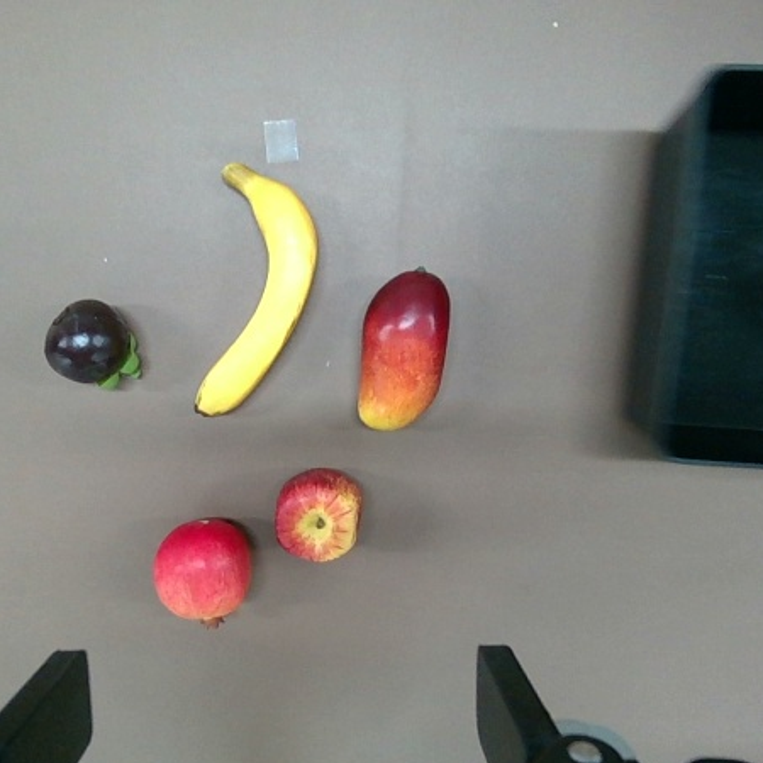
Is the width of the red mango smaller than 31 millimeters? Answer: no
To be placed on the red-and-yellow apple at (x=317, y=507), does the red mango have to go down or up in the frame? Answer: down
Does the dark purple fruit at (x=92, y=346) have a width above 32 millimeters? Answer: yes
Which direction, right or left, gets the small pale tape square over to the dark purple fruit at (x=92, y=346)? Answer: left
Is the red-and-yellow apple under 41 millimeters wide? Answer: no
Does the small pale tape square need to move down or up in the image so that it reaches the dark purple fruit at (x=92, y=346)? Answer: down
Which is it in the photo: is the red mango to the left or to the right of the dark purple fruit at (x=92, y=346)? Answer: right
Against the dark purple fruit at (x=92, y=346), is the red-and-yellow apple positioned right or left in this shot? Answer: right
